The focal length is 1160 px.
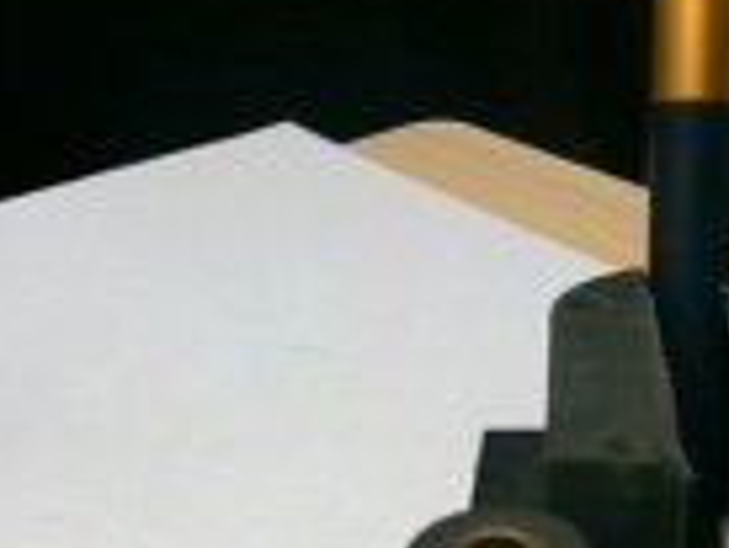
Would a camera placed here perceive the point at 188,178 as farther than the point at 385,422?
Yes

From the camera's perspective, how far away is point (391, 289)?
0.47 metres

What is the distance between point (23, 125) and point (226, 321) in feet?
3.00

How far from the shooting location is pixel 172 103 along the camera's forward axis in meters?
1.41

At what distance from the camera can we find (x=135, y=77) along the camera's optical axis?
1372 mm

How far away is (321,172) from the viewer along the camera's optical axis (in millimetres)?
586

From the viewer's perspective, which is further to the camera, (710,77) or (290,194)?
(290,194)

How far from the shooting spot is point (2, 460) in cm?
39.2

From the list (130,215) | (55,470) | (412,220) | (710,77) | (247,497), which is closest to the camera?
(710,77)

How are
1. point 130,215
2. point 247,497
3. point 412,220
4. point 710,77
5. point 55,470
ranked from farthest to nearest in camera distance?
point 130,215
point 412,220
point 55,470
point 247,497
point 710,77

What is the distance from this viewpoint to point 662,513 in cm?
6.9

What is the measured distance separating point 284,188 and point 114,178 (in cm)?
9.0

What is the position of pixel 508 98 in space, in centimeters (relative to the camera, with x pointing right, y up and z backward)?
(20.7, 25.0, -164.4)

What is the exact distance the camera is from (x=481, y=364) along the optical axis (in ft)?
1.34

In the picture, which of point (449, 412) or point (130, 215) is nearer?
point (449, 412)

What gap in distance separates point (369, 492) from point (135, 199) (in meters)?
0.27

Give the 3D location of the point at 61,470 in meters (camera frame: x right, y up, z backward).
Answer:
(-0.091, -0.061, -0.381)

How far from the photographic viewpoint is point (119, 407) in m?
0.41

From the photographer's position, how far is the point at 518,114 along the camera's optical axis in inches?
64.19

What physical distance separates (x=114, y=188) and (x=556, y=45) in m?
1.10

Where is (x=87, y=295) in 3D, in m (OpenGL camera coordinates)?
(-0.107, -0.009, -0.491)

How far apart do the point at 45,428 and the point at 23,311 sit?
0.297 feet

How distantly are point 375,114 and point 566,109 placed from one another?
27.0 cm
